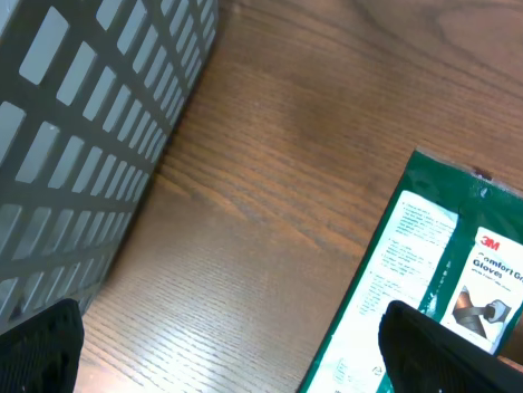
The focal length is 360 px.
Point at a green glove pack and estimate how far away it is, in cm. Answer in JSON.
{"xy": [459, 252], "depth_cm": 30.9}
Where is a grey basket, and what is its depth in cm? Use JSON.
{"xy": [36, 117], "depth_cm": 13.3}
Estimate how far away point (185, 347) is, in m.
0.336
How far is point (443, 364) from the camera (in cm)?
6.9
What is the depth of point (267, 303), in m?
0.333
